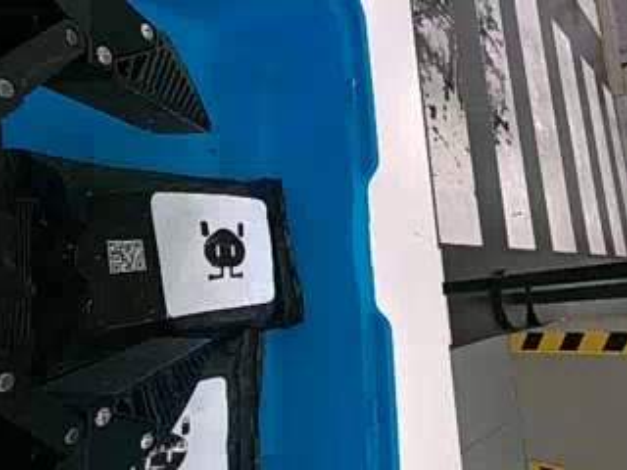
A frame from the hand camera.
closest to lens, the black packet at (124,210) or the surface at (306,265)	The black packet at (124,210).
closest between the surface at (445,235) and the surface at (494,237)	The surface at (445,235).
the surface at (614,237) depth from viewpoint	4.0 meters.
